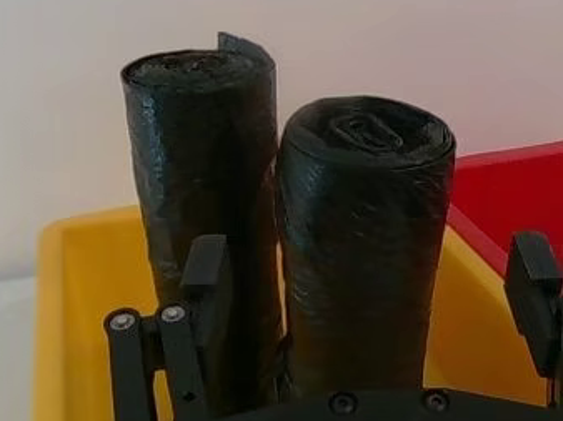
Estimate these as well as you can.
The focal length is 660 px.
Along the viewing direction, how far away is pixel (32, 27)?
36.6 cm

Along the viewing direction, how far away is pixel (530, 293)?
15.7 cm

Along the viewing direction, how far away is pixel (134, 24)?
37.4 cm

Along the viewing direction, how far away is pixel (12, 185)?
40.8 cm

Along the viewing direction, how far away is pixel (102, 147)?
40.8 cm

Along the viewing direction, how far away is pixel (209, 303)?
16.3 cm

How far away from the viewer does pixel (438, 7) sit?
39.8 cm

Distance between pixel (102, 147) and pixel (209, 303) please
26.7 cm

